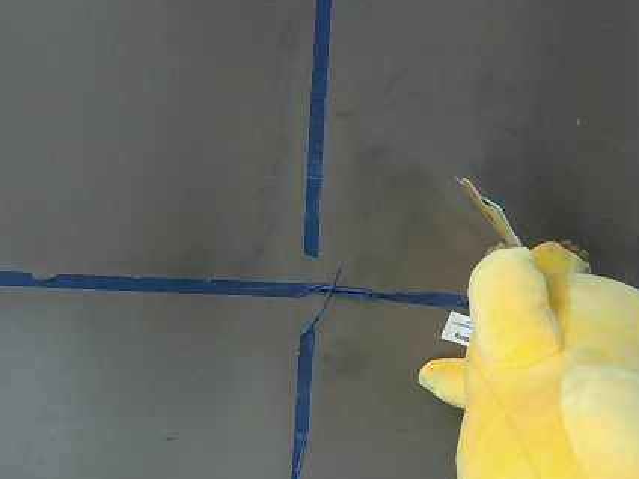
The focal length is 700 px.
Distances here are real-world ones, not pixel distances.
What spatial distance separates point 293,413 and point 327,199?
150mm

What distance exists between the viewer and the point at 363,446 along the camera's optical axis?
486 millimetres

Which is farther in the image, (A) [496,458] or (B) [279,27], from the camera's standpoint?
(B) [279,27]

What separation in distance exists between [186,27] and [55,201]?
0.145m

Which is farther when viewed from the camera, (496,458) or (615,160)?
(615,160)

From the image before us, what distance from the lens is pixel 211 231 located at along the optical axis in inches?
18.62

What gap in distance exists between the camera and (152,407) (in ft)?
1.550

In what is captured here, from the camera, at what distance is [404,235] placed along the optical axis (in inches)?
19.08

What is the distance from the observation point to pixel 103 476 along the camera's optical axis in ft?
1.544

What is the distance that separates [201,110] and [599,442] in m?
0.313

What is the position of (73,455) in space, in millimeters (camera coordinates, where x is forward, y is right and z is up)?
(468, -172, -151)

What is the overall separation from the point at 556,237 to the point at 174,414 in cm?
29.0

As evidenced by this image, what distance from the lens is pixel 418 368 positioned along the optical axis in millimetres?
487

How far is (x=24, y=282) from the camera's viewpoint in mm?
463

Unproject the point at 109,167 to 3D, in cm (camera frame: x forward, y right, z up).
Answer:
(46.6, -14.1, 4.8)

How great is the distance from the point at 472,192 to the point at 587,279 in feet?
0.382

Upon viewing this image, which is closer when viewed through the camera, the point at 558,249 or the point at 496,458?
the point at 496,458

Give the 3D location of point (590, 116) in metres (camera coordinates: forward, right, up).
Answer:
(0.494, 0.182, 0.082)

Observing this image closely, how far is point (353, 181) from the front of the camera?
48.1 centimetres

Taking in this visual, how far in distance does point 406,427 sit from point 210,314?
0.519 feet

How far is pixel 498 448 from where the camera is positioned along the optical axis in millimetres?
330

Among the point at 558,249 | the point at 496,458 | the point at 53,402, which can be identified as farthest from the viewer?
the point at 53,402

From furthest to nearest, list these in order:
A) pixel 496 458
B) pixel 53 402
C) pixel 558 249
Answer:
pixel 53 402 → pixel 558 249 → pixel 496 458
